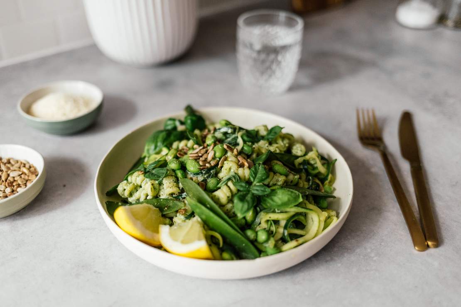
width of the drinking glass in scene: 77mm
camera depth of the drinking glass: 731mm
est. length of the grated parmesan: 71mm
the green rimmed bowl at (64, 123) len: 91mm
